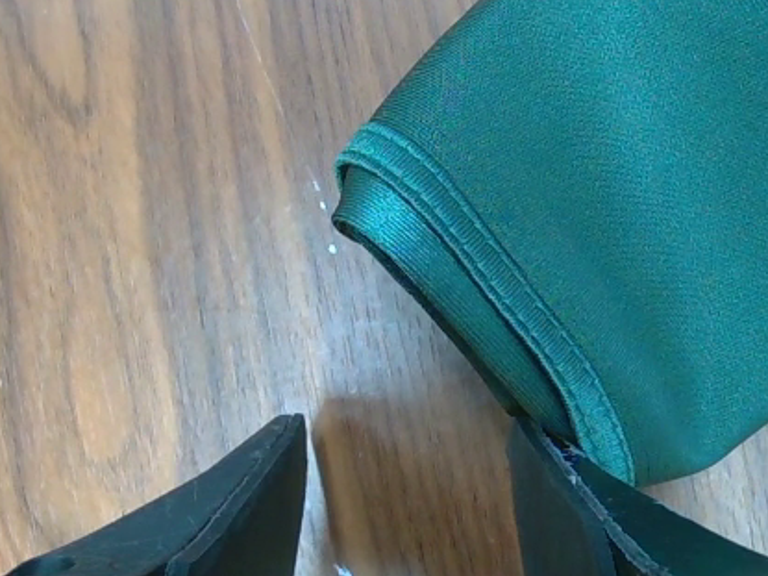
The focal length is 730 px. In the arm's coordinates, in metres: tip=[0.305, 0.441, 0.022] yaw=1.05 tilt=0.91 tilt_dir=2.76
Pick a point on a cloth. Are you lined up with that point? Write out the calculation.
Cloth: pixel (683, 169)
Where the gripper would land if it went straight down: (413, 426)
Offset right in the image: about 0.052 m
Offset up in the image: about 0.047 m
Image right, in the arm's axes = (cos(yaw), sin(yaw)) = (cos(1.05), sin(1.05)) = (0.498, 0.867)
Image up, in the arm's axes = (-sin(yaw), cos(yaw)) = (-0.867, 0.498)
Move = offset right * image right + offset up * image up = 0.052 * (0.498, 0.867) + 0.047 * (-0.867, 0.498) = (-0.015, 0.068) m
Target = tip + move = (0.305, 0.441) + (-0.015, 0.068) = (0.290, 0.509) m
Distance to move = sqrt((-0.015)^2 + 0.068^2) = 0.070 m
Lined up (within 0.02 m)? 0.070 >= 0.02, so no
